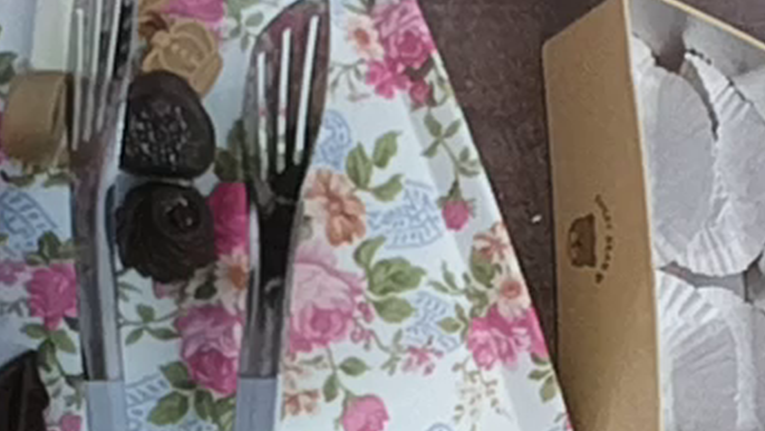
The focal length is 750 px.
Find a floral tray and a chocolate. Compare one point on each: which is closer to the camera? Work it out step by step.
Floral tray: at (473, 380), depth ≈ 24.4 cm
Chocolate: at (166, 128), depth ≈ 19.7 cm
Comparison: 19.7 < 24.4
Closer: chocolate
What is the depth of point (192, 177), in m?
0.217
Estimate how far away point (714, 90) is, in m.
0.289
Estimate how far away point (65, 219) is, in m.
0.204
